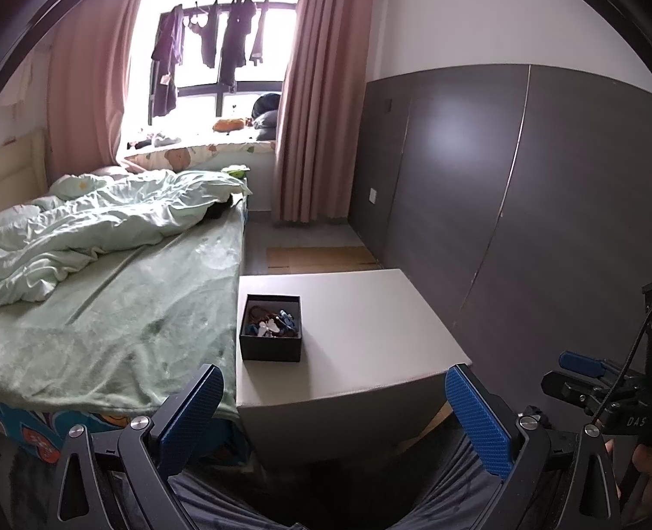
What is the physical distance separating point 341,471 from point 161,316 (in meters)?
0.60

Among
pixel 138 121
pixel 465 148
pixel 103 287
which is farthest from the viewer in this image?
pixel 138 121

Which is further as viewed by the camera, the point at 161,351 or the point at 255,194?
the point at 255,194

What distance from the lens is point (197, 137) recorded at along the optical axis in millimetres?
1923

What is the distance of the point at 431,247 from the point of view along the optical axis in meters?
1.11

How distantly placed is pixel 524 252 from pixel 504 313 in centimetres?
21.0

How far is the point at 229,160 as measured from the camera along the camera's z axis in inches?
68.47

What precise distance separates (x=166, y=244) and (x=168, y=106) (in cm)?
179.7

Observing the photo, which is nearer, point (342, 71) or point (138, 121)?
point (342, 71)

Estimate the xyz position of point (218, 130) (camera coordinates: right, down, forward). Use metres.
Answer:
(-0.992, -1.263, 2.097)

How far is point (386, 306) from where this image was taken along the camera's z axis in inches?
23.04

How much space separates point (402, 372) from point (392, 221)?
114.6 centimetres

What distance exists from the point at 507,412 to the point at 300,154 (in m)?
1.85

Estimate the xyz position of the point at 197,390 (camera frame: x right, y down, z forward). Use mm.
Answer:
(-49, 46, 84)

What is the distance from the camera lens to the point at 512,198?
660 mm

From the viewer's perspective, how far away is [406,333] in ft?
1.68

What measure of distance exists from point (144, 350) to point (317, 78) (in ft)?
5.77

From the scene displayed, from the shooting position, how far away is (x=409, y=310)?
573 mm

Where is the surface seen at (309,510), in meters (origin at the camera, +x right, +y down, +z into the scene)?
(-0.044, 0.571, 0.425)

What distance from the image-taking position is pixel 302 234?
1.92 meters

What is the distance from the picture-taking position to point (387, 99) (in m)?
1.37

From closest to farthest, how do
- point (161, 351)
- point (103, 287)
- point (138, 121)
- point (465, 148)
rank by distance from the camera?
point (161, 351)
point (103, 287)
point (465, 148)
point (138, 121)

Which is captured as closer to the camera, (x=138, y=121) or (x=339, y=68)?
(x=339, y=68)
